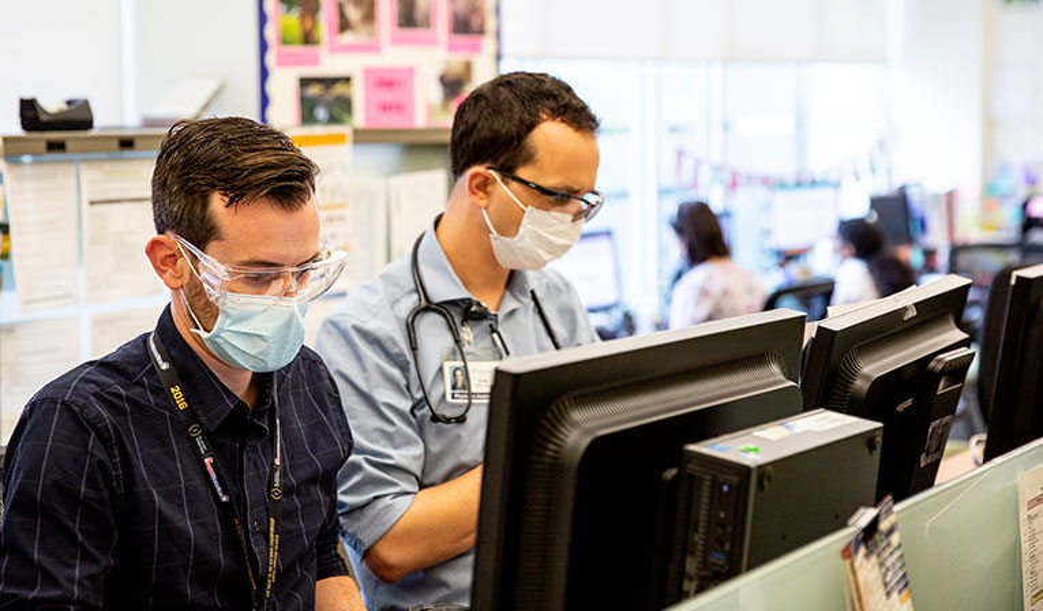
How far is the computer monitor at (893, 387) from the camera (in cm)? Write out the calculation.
Edges: (900, 292), (899, 501)
True span ≈ 26.4 cm
Span in the image = sqrt((900 - 899)^2 + (501 - 292)^2) = 209 px
Focal length ≈ 1100 px
Depth = focal length * true span / span in the image = 1100 * 26.4 / 209 = 138.9 cm
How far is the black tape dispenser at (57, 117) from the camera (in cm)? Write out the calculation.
Edges: (18, 115), (93, 115)
True span ≈ 15.7 cm
Span in the image = 93 - 18 = 75 px
Depth = focal length * true span / span in the image = 1100 * 15.7 / 75 = 230.3 cm
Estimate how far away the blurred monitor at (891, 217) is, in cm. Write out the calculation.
Edges: (886, 194), (898, 246)
True span ≈ 28.5 cm
Span in the image = sqrt((898 - 886)^2 + (246 - 194)^2) = 53 px
Depth = focal length * true span / span in the image = 1100 * 28.5 / 53 = 591.5 cm
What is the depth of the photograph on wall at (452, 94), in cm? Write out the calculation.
Edges: (461, 58), (443, 125)
True span ≈ 22.8 cm
Span in the image = sqrt((461 - 443)^2 + (125 - 58)^2) = 69 px
Depth = focal length * true span / span in the image = 1100 * 22.8 / 69 = 363.5 cm
